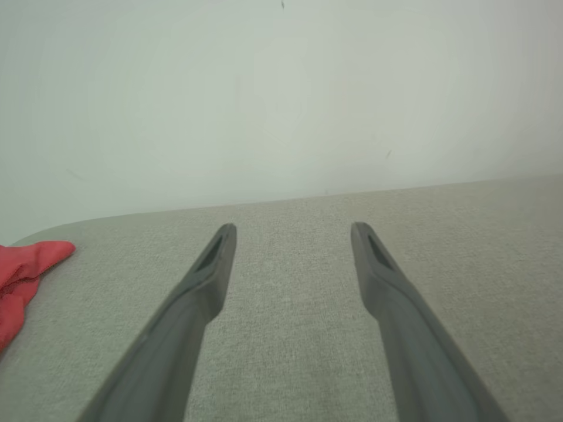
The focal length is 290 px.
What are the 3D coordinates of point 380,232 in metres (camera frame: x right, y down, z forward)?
(0.100, 0.022, 0.287)

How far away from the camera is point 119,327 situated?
0.216m

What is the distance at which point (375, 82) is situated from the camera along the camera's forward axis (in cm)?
45.9

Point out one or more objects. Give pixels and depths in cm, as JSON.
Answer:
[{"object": "pale wall", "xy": [291, 88], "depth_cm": 45.7}]

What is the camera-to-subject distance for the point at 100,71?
43.0cm

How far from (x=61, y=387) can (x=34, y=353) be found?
0.152ft

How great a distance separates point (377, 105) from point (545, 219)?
0.294 metres

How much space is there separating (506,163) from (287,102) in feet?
1.513

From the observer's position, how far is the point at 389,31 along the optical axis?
42.4cm

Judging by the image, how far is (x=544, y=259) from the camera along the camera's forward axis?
0.770 ft

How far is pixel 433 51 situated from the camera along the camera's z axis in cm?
44.1

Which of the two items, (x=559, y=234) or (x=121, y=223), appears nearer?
(x=559, y=234)

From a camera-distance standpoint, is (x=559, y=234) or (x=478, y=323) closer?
(x=478, y=323)

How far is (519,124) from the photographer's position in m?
0.510

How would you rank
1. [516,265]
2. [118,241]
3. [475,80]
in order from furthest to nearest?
[475,80]
[118,241]
[516,265]

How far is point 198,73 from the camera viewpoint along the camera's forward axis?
439 mm

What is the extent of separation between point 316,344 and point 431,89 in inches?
18.51

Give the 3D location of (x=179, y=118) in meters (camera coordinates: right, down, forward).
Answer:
(-0.169, -0.152, 0.471)
